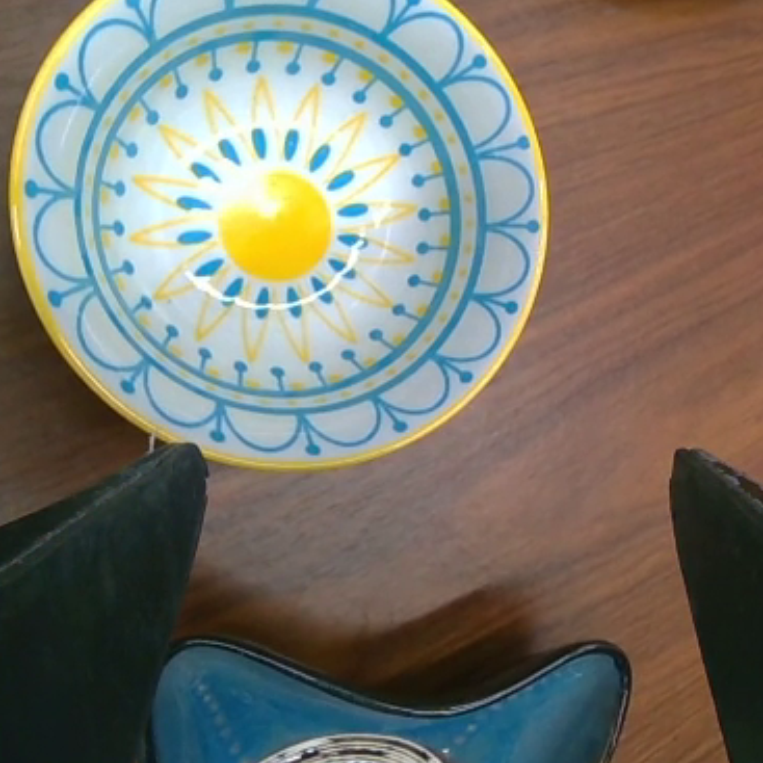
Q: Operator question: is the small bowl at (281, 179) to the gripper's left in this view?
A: yes
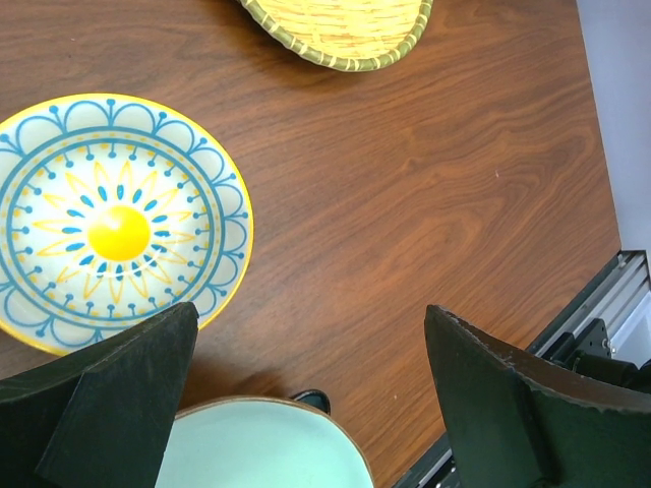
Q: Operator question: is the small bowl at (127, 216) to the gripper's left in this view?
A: yes
